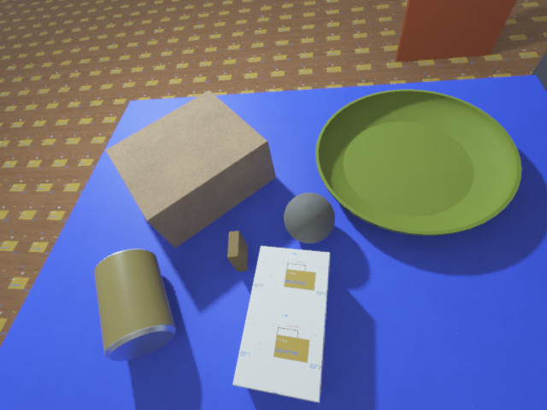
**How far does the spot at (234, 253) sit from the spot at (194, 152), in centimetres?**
16 cm

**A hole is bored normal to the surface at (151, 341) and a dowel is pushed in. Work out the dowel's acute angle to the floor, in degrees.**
0 deg

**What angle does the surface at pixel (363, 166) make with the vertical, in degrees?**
90 deg

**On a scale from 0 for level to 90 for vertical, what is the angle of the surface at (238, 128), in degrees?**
0 deg

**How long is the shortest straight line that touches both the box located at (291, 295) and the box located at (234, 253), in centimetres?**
3 cm

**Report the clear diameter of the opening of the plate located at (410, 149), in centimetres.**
26 cm

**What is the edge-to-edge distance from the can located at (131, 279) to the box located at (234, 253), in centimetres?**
9 cm

